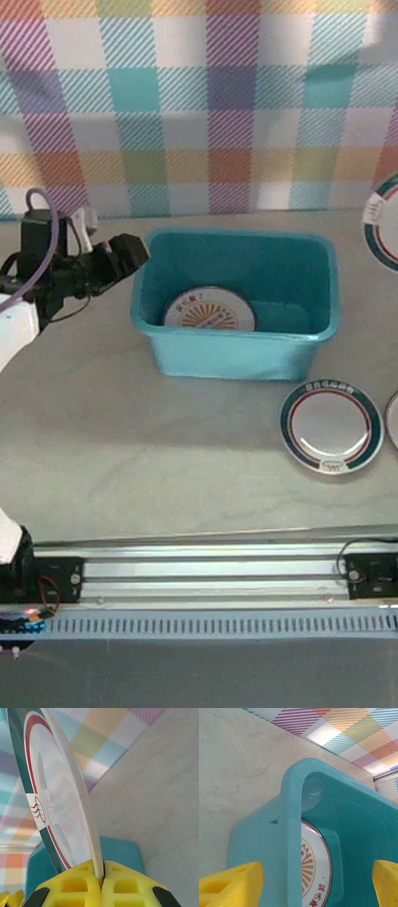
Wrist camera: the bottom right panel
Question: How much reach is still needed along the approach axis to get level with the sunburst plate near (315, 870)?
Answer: Estimated 16.4 centimetres.

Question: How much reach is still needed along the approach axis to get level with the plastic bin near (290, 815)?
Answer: Estimated 4.0 centimetres.

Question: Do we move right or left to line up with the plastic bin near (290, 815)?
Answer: Left!

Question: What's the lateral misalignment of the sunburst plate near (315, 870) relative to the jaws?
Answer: I'd say 0.3 centimetres to the left.

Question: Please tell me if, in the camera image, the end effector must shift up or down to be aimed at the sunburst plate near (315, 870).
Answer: Down, in the image.

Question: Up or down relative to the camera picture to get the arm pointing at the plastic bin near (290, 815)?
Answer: Up.

